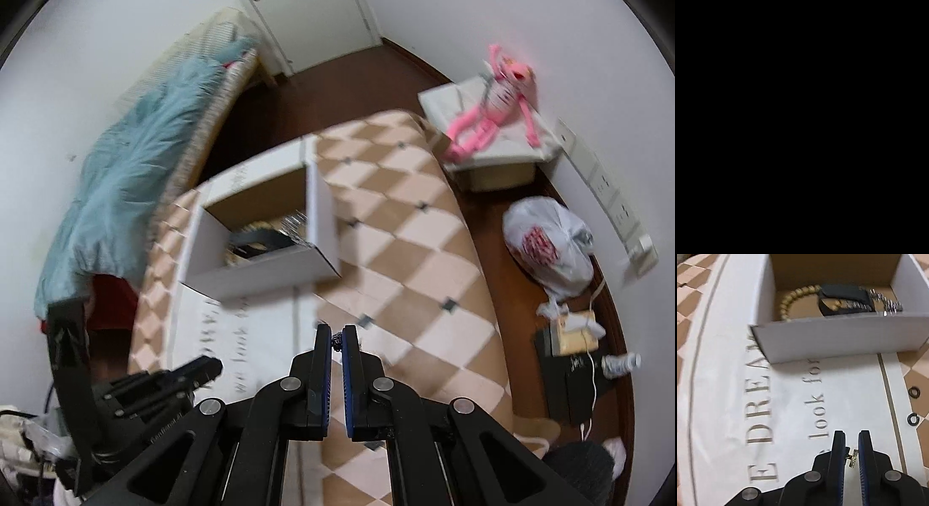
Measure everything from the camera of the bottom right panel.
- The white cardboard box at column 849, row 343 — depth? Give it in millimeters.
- Approximately 198 millimeters.
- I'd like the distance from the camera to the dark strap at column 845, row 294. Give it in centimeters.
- The depth is 18.9 centimeters.
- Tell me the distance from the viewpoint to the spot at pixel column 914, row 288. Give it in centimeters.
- It's 20.0 centimeters away.
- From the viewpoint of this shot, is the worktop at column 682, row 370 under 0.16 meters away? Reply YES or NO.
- NO
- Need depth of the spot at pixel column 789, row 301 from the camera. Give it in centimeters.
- Close to 25.3 centimeters.
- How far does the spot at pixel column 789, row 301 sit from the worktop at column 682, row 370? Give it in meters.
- 0.167 meters
